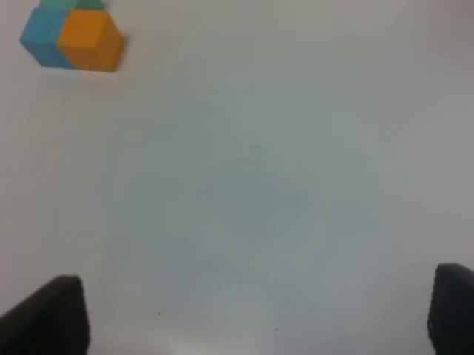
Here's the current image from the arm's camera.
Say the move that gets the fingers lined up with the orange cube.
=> left 13.5cm and up 3.5cm
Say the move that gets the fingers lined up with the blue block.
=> left 18.5cm and up 4.2cm
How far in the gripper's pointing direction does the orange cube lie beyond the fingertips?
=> ~33.1cm
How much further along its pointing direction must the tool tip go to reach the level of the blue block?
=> ~34.6cm
